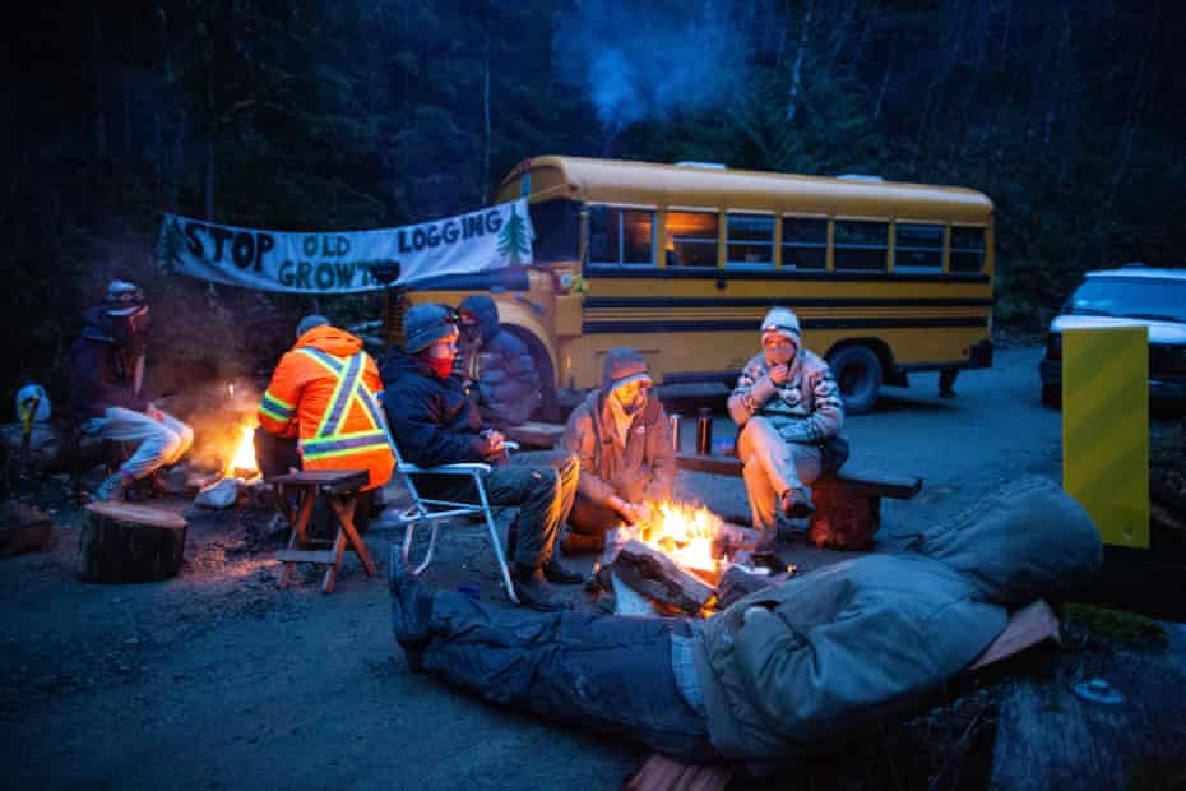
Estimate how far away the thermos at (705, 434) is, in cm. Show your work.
Opposite edges: (704, 408), (703, 455)
Real size across the line of sight ≈ 36.3 cm
Size in the image = sqrt((704 - 703)^2 + (455 - 408)^2) = 47 px
Focal length ≈ 770 px
Depth = focal length * real size / size in the image = 770 * 36.3 / 47 = 594.7 cm
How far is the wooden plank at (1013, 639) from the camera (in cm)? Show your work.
Opposite edges: (969, 669), (1060, 635)
Real size across the line of sight ≈ 26.3 cm
Size in the image = sqrt((1060 - 969)^2 + (669 - 635)^2) = 97 px
Depth = focal length * real size / size in the image = 770 * 26.3 / 97 = 208.8 cm
